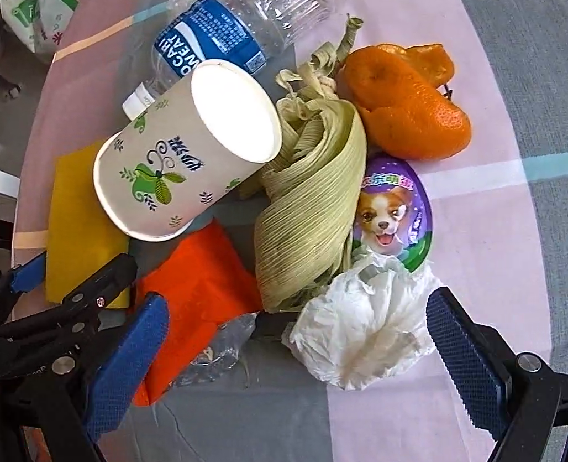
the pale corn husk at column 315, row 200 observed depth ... 13.8 cm.
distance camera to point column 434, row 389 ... 15.8 cm.
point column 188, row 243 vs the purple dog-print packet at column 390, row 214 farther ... Point column 188, row 243.
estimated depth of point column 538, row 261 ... 15.2 cm.
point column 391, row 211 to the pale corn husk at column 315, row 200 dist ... 4.2 cm.
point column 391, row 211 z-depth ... 15.6 cm.
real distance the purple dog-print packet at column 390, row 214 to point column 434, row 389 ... 9.9 cm.
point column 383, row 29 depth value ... 19.5 cm.
